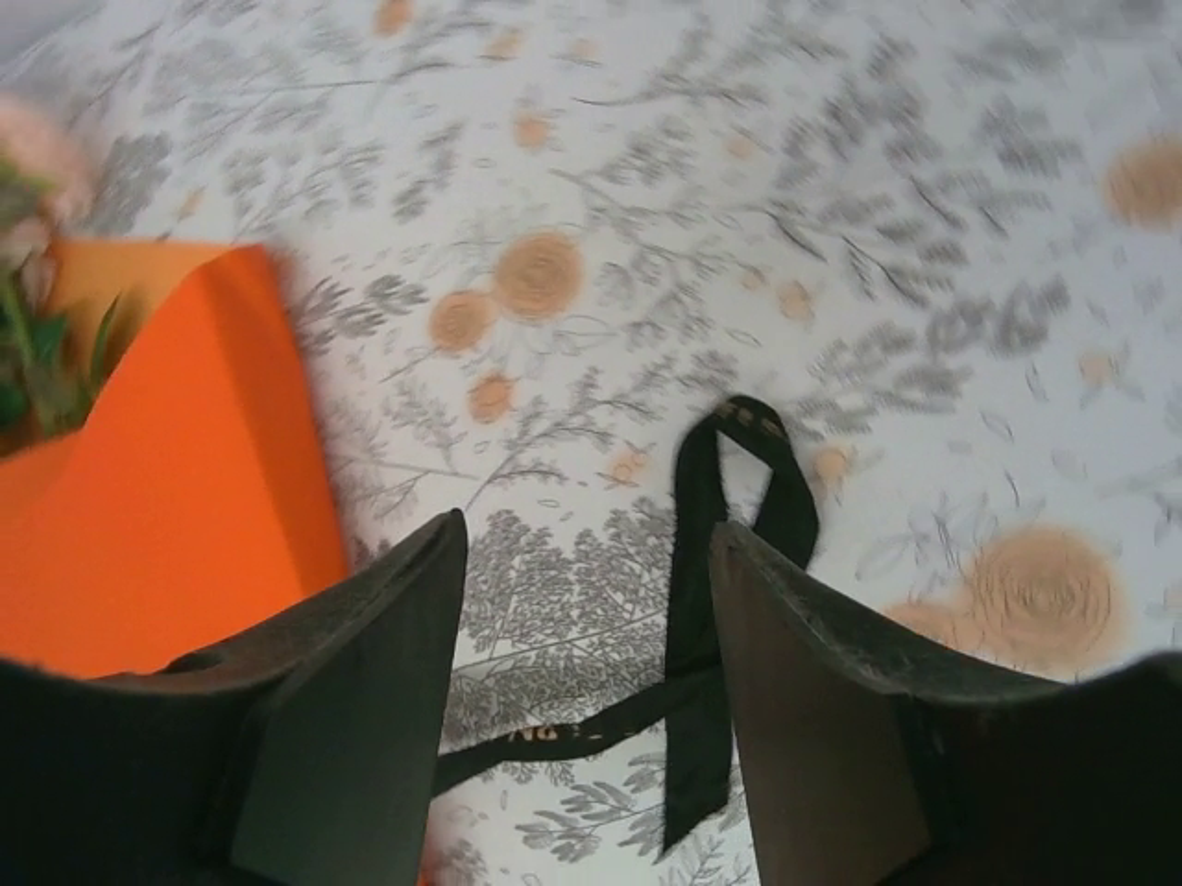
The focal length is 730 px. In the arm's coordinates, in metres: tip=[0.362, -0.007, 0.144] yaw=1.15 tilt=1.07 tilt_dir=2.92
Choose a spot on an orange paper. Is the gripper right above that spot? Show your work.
Orange paper: at (161, 526)
Where the gripper would land: (709, 547)
Gap right in the picture ≈ -0.225 m
Gap up in the picture ≈ 0.008 m
Picture right, in the arm's axes = (cos(yaw), sin(yaw)) = (cos(1.15), sin(1.15)) = (0.408, 0.913)
Picture up, in the arm's axes = (-sin(yaw), cos(yaw)) = (-0.913, 0.408)
Move = gap right · picture right + gap up · picture up = -0.225 · (0.408, 0.913) + 0.008 · (-0.913, 0.408) = (-0.099, -0.202) m
Goal = tip + move = (0.362, -0.007) + (-0.099, -0.202) = (0.263, -0.209) m
Distance to move = √((-0.099)² + (-0.202)²) = 0.225 m
Lined up (within 0.02 m)? 0.225 ≥ 0.02, so no
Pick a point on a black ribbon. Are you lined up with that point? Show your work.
Black ribbon: at (687, 700)
Where the gripper would land: (709, 547)
Gap right in the picture ≈ -0.010 m
Gap up in the picture ≈ -0.056 m
Picture right, in the arm's axes = (cos(yaw), sin(yaw)) = (cos(1.15), sin(1.15)) = (0.408, 0.913)
Picture up, in the arm's axes = (-sin(yaw), cos(yaw)) = (-0.913, 0.408)
Move = gap right · picture right + gap up · picture up = -0.010 · (0.408, 0.913) + (-0.056) · (-0.913, 0.408) = (0.047, -0.032) m
Goal = tip + move = (0.362, -0.007) + (0.047, -0.032) = (0.409, -0.039) m
Distance to move = √(0.047² + (-0.032)²) = 0.057 m
Lined up (within 0.02 m)? 0.057 ≥ 0.02, so no
